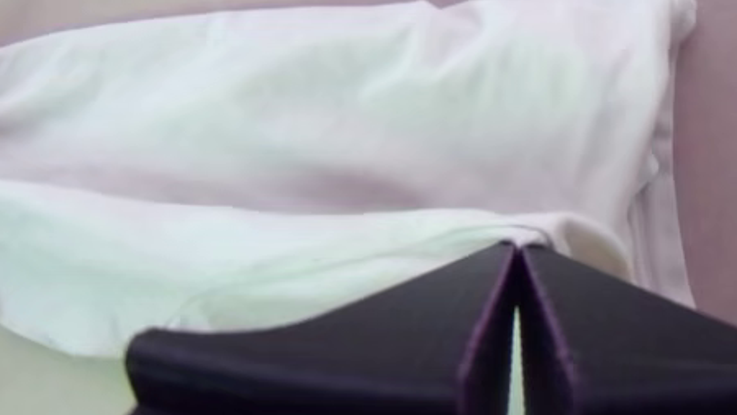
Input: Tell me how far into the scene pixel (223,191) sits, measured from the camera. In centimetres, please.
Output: Maybe 26.3 centimetres.
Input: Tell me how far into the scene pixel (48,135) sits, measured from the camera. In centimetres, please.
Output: Maybe 33.9 centimetres.
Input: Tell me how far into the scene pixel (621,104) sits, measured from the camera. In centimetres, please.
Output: Maybe 17.9 centimetres.
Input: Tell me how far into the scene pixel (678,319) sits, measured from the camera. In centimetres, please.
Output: Maybe 5.8 centimetres.
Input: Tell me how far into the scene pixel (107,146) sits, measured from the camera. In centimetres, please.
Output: Maybe 30.9 centimetres.
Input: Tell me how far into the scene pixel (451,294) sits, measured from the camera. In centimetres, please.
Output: Maybe 7.4 centimetres.
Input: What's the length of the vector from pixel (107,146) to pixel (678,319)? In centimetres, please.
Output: It comes to 31.9 centimetres.
